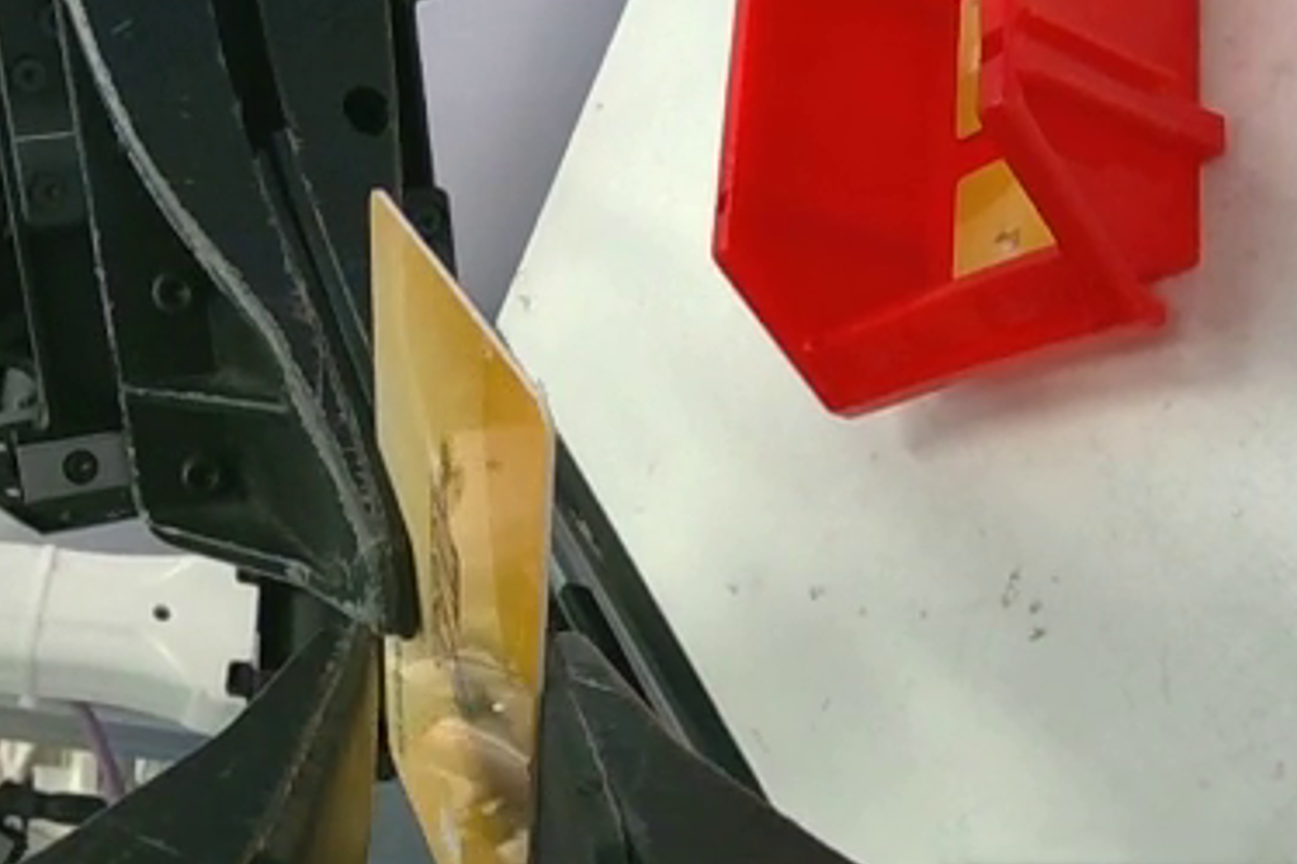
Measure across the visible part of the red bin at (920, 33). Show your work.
Real size ≈ 13.4 cm
Edges: (740, 15), (1199, 61)
Size in the image = √((1199 − 740)² + (61 − 15)²) = 461 px
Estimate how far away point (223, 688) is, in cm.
52.9
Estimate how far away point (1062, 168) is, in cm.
31.2
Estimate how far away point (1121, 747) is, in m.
0.34
